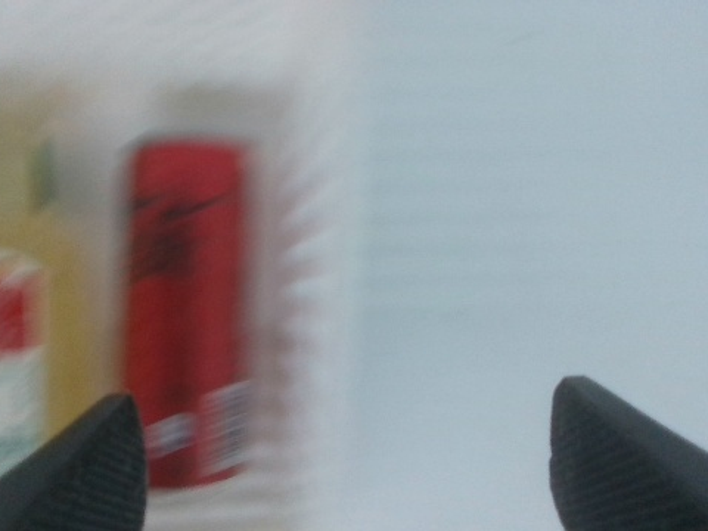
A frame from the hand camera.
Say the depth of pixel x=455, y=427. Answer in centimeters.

Approximately 34.1cm.

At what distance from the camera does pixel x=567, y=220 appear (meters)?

I'd say 0.357m.

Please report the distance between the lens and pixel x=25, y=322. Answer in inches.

9.9in.

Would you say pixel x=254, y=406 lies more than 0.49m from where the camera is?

no

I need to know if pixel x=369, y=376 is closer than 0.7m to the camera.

yes

